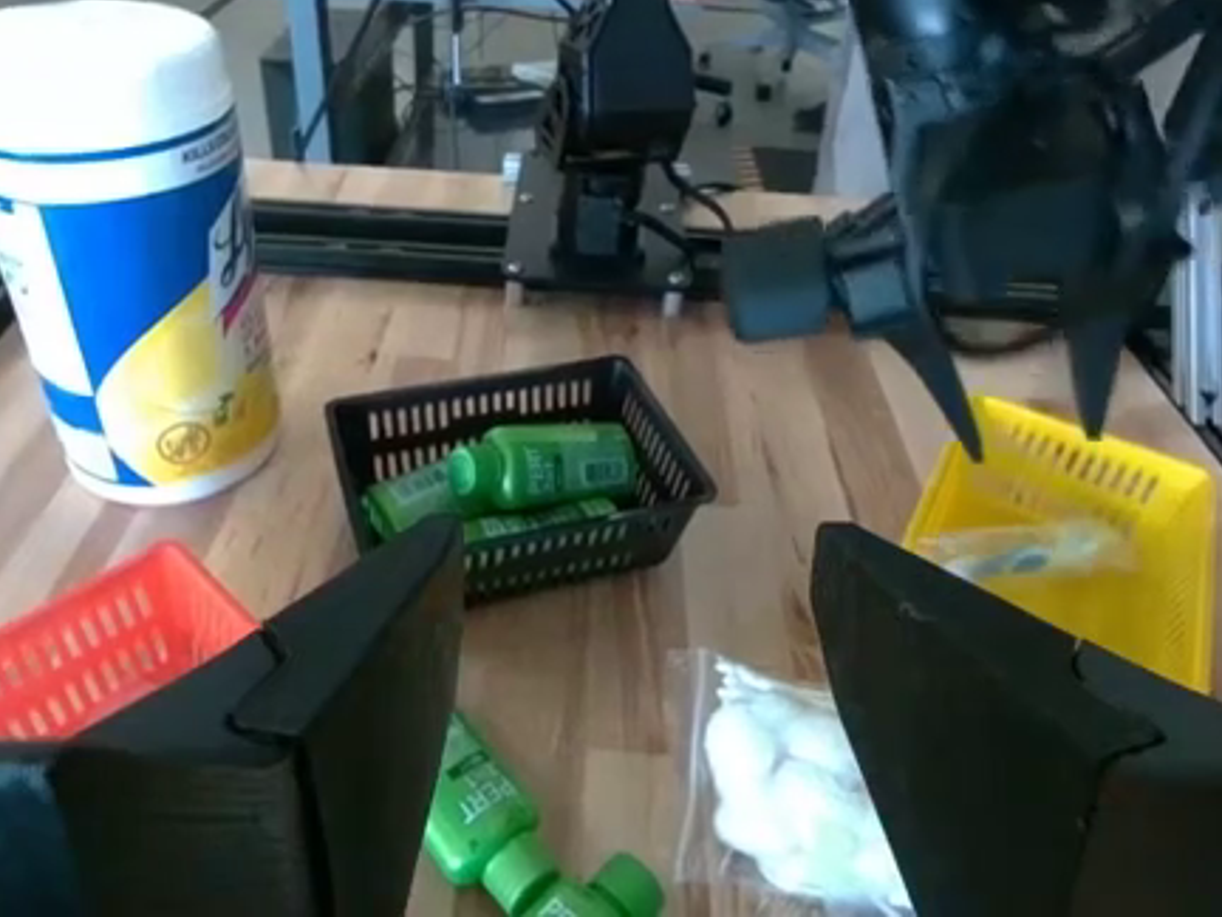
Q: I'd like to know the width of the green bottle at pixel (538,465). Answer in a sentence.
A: I'd say 3.7 cm.
